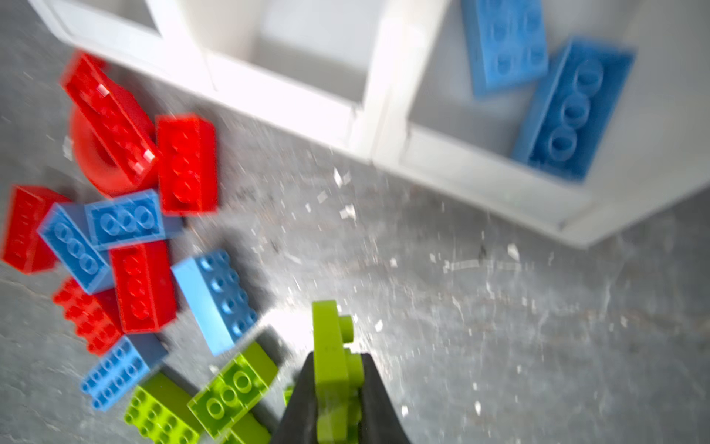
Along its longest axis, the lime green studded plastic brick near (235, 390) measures 68 mm.
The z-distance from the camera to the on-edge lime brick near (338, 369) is 71 mm.
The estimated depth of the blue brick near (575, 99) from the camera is 129 mm.
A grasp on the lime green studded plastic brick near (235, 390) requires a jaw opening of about 33 mm.
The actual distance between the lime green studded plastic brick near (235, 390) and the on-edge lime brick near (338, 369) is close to 156 mm.
